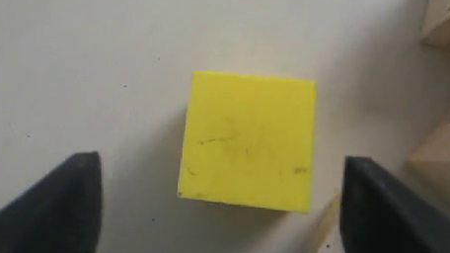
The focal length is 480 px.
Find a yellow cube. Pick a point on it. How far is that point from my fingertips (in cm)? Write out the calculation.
Where the fingertips would meet: pixel (227, 190), depth ≈ 12.0 cm
Yellow cube: pixel (248, 139), depth ≈ 22.3 cm
Forward = object depth - fingertip depth = 22.3 - 12.0 = 10.3 cm
Right of the fingertips ≈ 1.1 cm
Down from the fingertips ≈ 0.4 cm
Straight-line distance = √(forward² + right² + down²) = √(10.3² + 1.1² + 0.4²) = 10.4 cm
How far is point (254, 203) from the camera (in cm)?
21.7
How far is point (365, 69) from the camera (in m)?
0.29
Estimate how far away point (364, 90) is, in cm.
28.3
